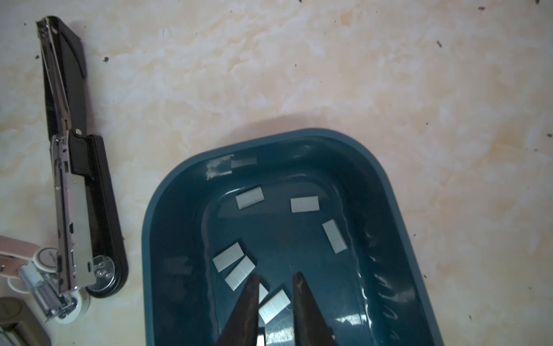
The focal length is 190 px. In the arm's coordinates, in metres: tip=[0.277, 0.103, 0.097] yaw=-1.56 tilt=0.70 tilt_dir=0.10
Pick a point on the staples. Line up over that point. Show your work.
Staples: at (274, 306)
Going straight down, the gripper lands at: (279, 254)
Gap right in the image ≈ -0.005 m
Gap up in the image ≈ -0.040 m
Image right, in the arm's axes = (cos(yaw), sin(yaw)) = (cos(-1.56), sin(-1.56)) = (0.011, -1.000)
Image up, in the arm's axes = (-sin(yaw), cos(yaw)) = (1.000, 0.011)
Move = gap right × image right + gap up × image up = -0.005 × (0.011, -1.000) + (-0.040) × (1.000, 0.011) = (-0.040, 0.005) m
Target = tip + move = (0.277, 0.103) + (-0.040, 0.005) = (0.237, 0.108) m
Length of the move = √((-0.040)² + 0.005²) = 0.040 m
Lined up before moving (within 0.02 m)? 0.040 ≥ 0.02, so no
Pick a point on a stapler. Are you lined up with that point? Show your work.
Stapler: at (81, 192)
Going straight down, the gripper lands at: (279, 254)
Gap right in the image ≈ -0.180 m
Gap up in the image ≈ 0.053 m
Image right, in the arm's axes = (cos(yaw), sin(yaw)) = (cos(-1.56), sin(-1.56)) = (0.011, -1.000)
Image up, in the arm's axes = (-sin(yaw), cos(yaw)) = (1.000, 0.011)
Move = gap right × image right + gap up × image up = -0.180 × (0.011, -1.000) + 0.053 × (1.000, 0.011) = (0.051, 0.181) m
Target = tip + move = (0.277, 0.103) + (0.051, 0.181) = (0.328, 0.284) m
Length of the move = √(0.051² + 0.181²) = 0.188 m
Lined up (within 0.02 m)? 0.188 ≥ 0.02, so no
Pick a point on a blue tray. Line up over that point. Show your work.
Blue tray: at (167, 209)
Going straight down, the gripper lands at: (279, 254)
Gap right in the image ≈ -0.078 m
Gap up in the image ≈ 0.036 m
Image right, in the arm's axes = (cos(yaw), sin(yaw)) = (cos(-1.56), sin(-1.56)) = (0.011, -1.000)
Image up, in the arm's axes = (-sin(yaw), cos(yaw)) = (1.000, 0.011)
Move = gap right × image right + gap up × image up = -0.078 × (0.011, -1.000) + 0.036 × (1.000, 0.011) = (0.035, 0.078) m
Target = tip + move = (0.277, 0.103) + (0.035, 0.078) = (0.312, 0.181) m
Length of the move = √(0.035² + 0.078²) = 0.085 m
Lined up before moving (within 0.02 m)? 0.085 ≥ 0.02, so no
